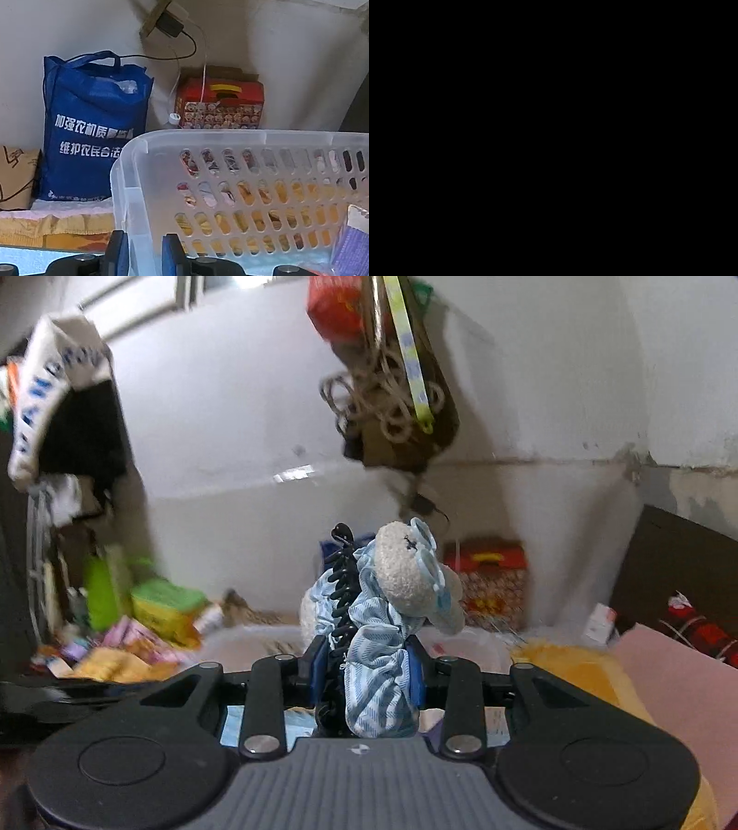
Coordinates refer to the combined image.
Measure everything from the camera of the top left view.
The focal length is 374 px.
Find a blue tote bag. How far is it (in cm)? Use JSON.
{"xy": [89, 128], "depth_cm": 82.5}
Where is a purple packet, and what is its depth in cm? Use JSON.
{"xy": [357, 241], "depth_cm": 26.0}
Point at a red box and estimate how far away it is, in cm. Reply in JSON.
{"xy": [219, 103], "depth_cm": 99.8}
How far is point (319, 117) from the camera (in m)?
1.180
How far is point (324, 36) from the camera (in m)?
1.039
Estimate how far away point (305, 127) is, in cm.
118.2
